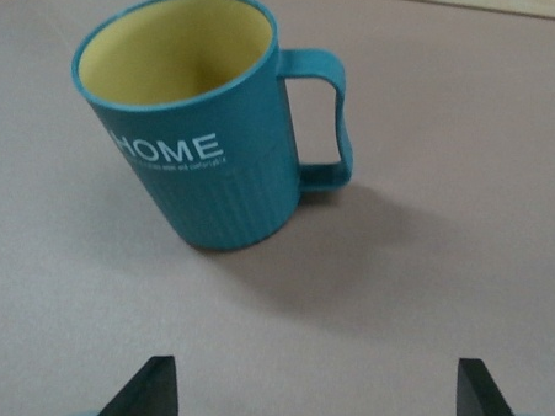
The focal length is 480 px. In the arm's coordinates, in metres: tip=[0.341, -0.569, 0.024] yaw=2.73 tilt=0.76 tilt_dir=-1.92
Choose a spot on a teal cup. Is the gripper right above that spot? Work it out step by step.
Teal cup: pixel (183, 74)
Going straight down, the gripper lands at: (327, 413)
Error right in the image ~ -0.069 m
Error up in the image ~ 0.150 m
Image right, in the arm's axes = (cos(yaw), sin(yaw)) = (cos(2.73), sin(2.73)) = (-0.916, 0.400)
Image up, in the arm's axes = (-sin(yaw), cos(yaw)) = (-0.400, -0.916)
Move = error right * image right + error up * image up = -0.069 * (-0.916, 0.400) + 0.150 * (-0.400, -0.916) = (0.003, -0.165) m
Goal = tip + move = (0.341, -0.569) + (0.003, -0.165) = (0.344, -0.734) m
Length of the move = sqrt(0.003**2 + (-0.165)**2) = 0.165 m
Lined up (within 0.02 m)? 0.165 >= 0.02, so no
